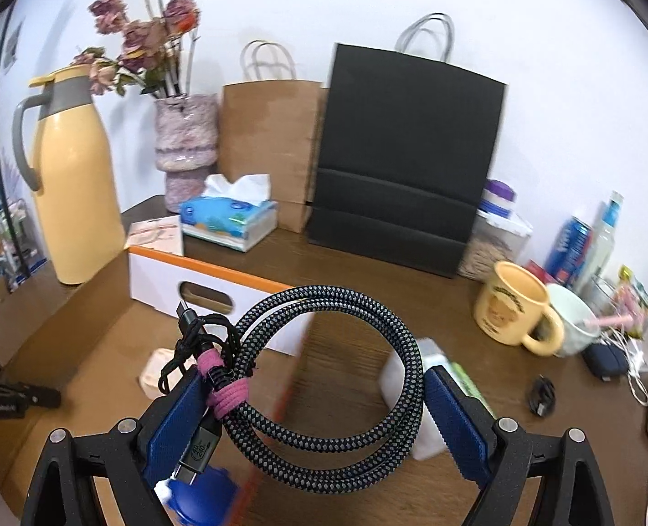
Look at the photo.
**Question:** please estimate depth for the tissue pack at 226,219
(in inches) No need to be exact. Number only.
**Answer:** 15

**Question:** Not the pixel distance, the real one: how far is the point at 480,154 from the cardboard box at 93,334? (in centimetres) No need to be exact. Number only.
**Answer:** 52

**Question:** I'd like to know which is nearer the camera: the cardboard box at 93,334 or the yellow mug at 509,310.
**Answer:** cardboard box

